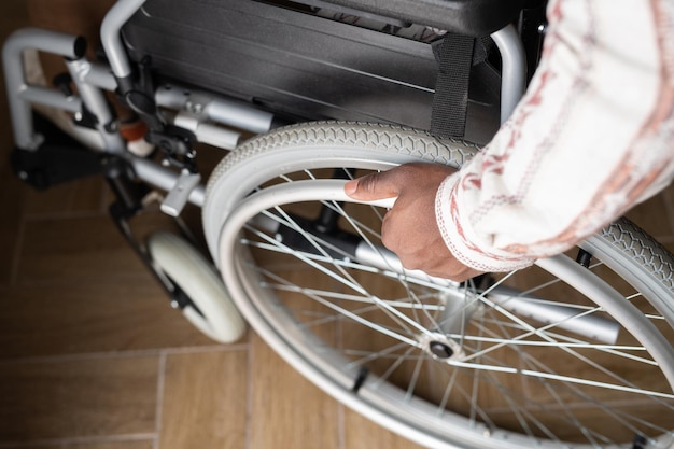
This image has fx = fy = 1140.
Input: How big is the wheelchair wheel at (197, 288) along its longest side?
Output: About 0.6 ft
